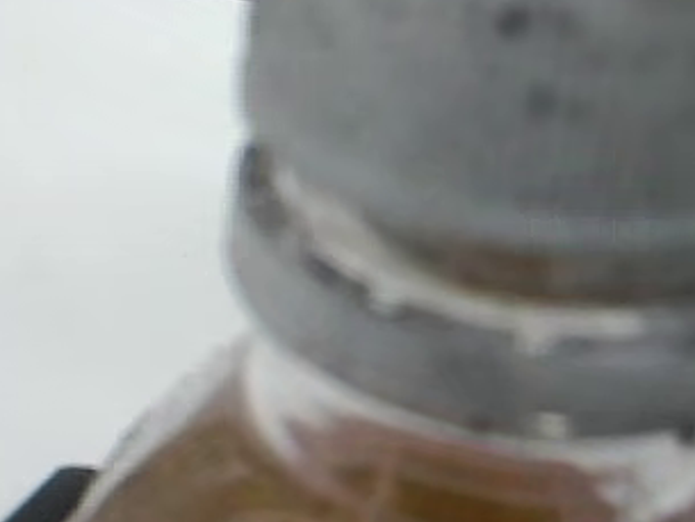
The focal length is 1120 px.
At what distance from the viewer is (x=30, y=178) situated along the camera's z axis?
1.435ft

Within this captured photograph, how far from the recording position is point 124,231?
1.343 ft

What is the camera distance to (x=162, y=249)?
0.401 meters

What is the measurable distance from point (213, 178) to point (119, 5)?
20.2 centimetres

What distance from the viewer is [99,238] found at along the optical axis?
1.328 feet

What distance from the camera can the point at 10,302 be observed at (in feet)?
1.201

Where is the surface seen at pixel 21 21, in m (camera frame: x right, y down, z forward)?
(-0.166, -0.122, 0.573)

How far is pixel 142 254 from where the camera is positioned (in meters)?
0.397

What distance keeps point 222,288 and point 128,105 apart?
152 millimetres

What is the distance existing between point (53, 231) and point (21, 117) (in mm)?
97

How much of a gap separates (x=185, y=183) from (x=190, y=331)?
10.1cm

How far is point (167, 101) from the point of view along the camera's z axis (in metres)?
0.510

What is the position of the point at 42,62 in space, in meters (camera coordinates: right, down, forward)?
(-0.145, -0.094, 0.534)

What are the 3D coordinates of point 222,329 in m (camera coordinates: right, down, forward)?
(-0.041, 0.022, 0.364)

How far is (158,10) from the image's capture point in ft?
1.994

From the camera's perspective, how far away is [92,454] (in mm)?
309

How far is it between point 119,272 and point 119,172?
2.92 inches
